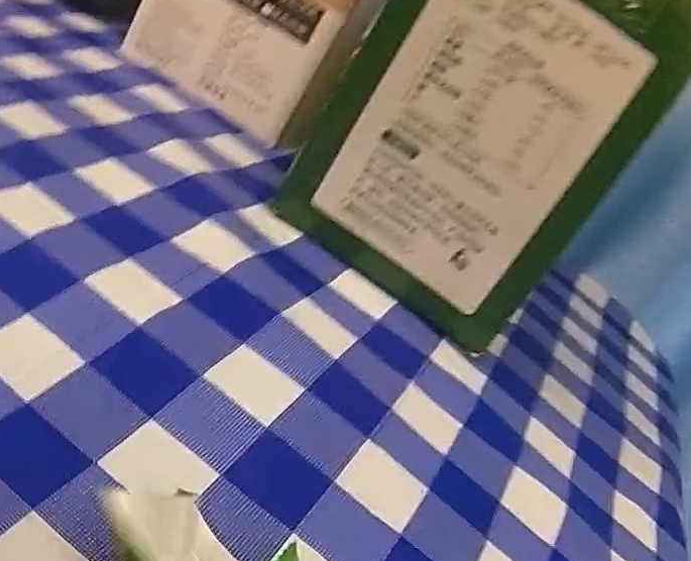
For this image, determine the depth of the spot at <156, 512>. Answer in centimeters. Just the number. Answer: 16.8
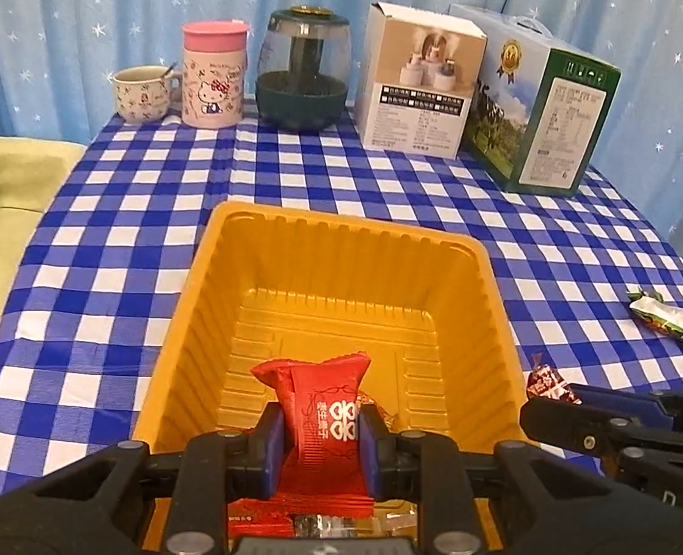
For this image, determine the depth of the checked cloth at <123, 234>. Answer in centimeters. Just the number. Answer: 39.1
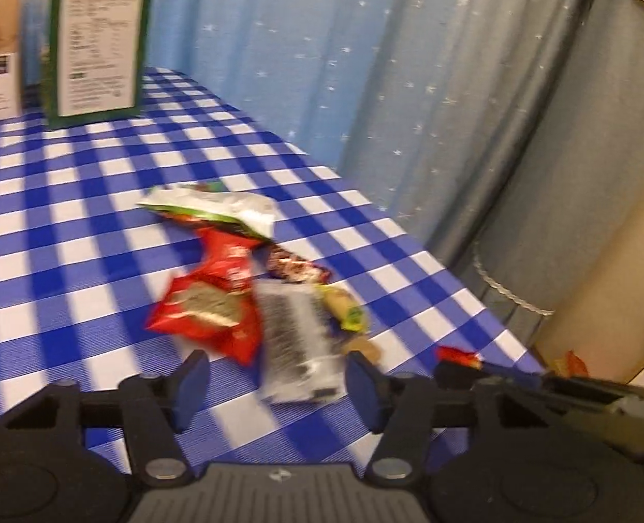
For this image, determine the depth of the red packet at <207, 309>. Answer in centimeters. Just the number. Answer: 21.0
